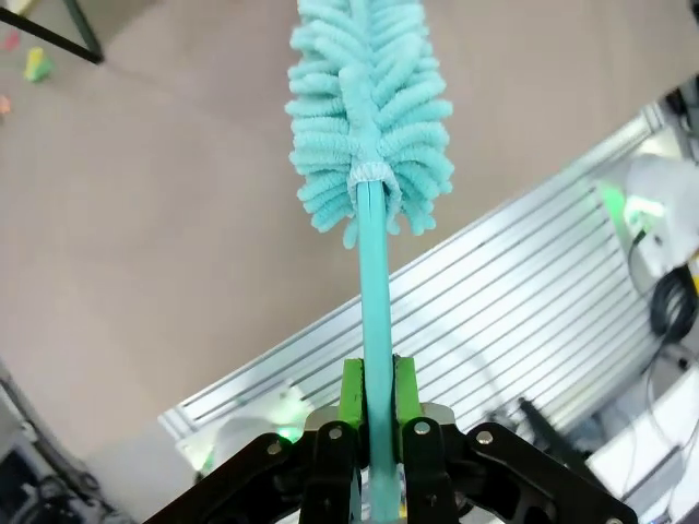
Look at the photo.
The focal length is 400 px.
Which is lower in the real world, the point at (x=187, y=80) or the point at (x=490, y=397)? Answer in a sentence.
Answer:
Of the point at (x=187, y=80) and the point at (x=490, y=397), the point at (x=490, y=397) is lower.
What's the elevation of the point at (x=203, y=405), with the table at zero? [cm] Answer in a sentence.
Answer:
Measured up from the table, the point at (x=203, y=405) is at 0.0 cm.
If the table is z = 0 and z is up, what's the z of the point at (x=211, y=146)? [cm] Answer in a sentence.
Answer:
Measured up from the table, the point at (x=211, y=146) is at 14.4 cm.
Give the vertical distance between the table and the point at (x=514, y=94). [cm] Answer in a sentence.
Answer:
Measured up from the table, the point at (x=514, y=94) is at 14.4 cm.
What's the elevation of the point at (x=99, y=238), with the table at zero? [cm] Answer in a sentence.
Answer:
The point at (x=99, y=238) is 14.3 cm above the table.
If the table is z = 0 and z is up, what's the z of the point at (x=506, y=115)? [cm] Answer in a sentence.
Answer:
Relative to the table, the height of the point at (x=506, y=115) is 14.4 cm.
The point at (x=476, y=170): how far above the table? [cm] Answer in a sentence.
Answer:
The point at (x=476, y=170) is 14.2 cm above the table.
